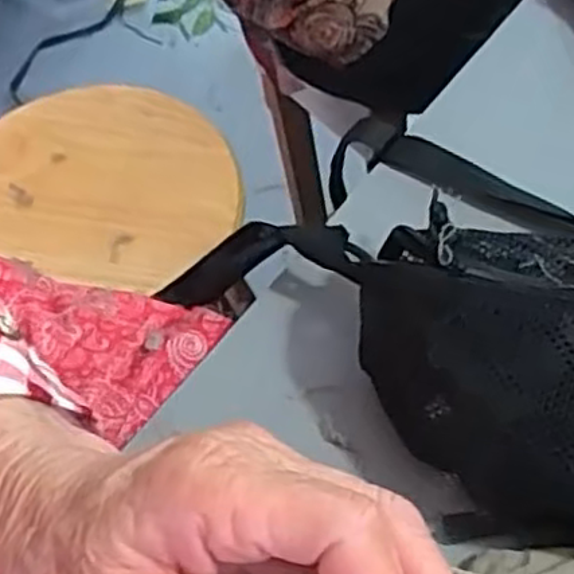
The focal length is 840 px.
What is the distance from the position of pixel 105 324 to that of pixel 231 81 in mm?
1321

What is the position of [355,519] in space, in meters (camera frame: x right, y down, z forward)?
(0.015, 0.050, 0.177)

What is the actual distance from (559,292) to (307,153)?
0.712 meters

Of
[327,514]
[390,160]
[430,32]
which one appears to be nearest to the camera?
[327,514]

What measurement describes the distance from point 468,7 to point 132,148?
0.325m

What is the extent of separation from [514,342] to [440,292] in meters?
0.043

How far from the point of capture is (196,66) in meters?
1.763

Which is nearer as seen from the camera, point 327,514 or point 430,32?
point 327,514

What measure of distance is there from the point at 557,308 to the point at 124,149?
54.8 centimetres

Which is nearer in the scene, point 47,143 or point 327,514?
point 327,514

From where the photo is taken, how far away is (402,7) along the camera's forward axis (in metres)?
0.732

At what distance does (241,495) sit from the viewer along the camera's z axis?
0.182 meters

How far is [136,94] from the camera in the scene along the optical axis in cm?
84.2

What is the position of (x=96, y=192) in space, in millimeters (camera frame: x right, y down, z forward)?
(-169, -82, 804)

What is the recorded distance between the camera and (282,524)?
0.591ft

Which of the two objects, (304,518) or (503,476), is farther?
(503,476)

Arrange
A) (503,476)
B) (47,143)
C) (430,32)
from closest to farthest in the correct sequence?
(503,476) → (430,32) → (47,143)

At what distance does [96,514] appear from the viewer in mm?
196

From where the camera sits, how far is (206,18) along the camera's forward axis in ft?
5.888

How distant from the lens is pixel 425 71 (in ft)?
2.443

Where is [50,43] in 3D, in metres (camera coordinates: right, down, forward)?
(-0.460, -0.472, 1.813)

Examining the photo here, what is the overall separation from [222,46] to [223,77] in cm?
7.2

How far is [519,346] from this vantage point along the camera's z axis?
360mm
